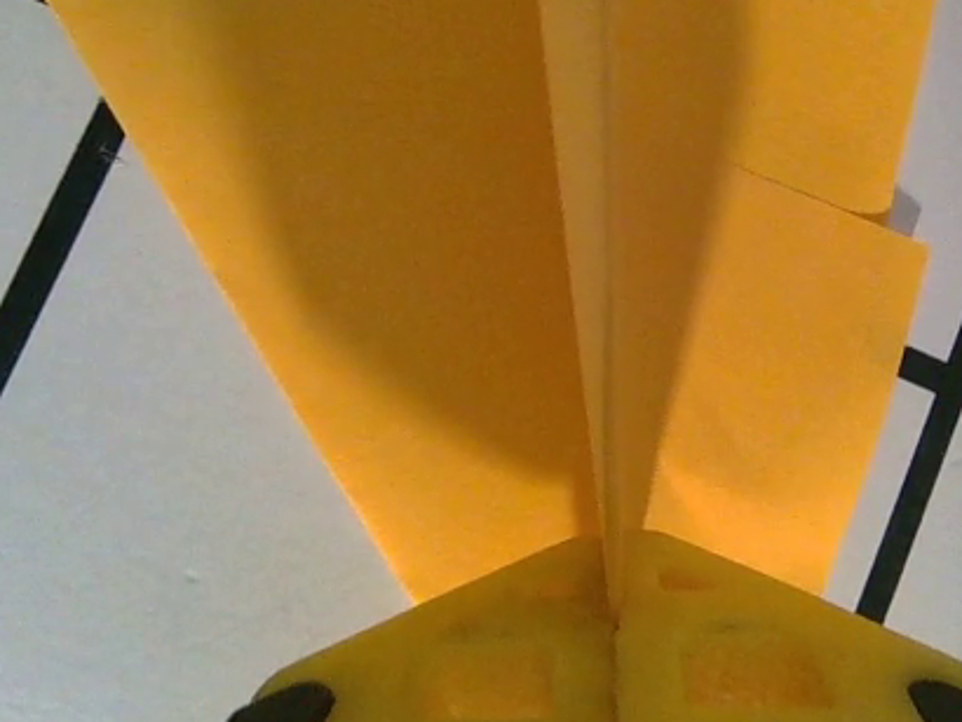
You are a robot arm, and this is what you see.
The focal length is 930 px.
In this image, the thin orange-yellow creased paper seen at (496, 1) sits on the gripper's left.
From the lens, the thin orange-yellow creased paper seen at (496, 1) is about 101 mm away.
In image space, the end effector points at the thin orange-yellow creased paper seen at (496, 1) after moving up.
